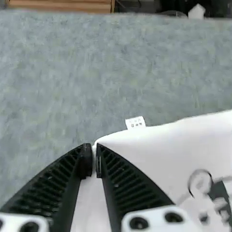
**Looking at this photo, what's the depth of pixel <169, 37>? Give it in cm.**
32.7 cm.

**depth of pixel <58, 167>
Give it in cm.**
10.8 cm.

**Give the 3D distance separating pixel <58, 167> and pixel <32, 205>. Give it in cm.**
2.8 cm.

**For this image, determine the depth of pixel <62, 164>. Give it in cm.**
11.1 cm.

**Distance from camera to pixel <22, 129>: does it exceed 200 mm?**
Yes.

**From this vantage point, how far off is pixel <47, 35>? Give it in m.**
0.317 m.

